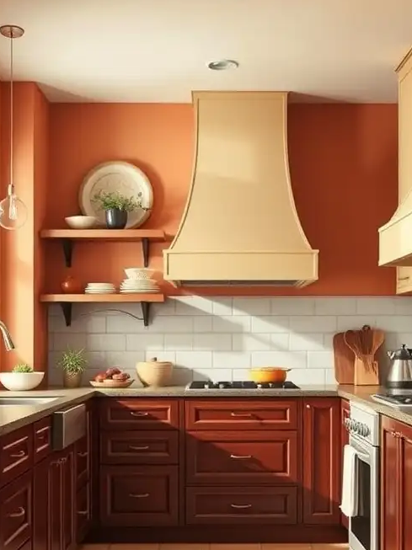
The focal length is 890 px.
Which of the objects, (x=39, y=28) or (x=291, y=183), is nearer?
(x=39, y=28)

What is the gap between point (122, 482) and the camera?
5211 mm

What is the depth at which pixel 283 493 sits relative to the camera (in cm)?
518

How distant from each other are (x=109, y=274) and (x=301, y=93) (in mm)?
1708

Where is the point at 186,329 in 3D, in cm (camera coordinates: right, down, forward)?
(-13, 36, 592)

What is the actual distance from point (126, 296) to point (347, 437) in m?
1.65

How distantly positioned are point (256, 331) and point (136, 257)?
931mm

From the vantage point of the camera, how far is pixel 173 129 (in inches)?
237

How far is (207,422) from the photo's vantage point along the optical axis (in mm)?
5216

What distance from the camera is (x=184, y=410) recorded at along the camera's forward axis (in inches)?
206

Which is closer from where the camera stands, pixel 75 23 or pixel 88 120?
pixel 75 23

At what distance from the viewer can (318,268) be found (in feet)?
18.1

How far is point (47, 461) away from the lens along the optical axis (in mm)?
4036

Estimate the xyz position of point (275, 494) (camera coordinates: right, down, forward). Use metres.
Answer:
(0.40, 1.29, 5.18)

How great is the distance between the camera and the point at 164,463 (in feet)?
17.1

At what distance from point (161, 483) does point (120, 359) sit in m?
1.01

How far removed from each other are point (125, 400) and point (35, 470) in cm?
149

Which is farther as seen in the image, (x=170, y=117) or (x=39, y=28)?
(x=170, y=117)

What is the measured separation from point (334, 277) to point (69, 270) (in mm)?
1748

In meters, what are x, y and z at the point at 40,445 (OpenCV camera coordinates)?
(-0.73, 0.75, 3.91)

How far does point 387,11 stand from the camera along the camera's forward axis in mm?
4375
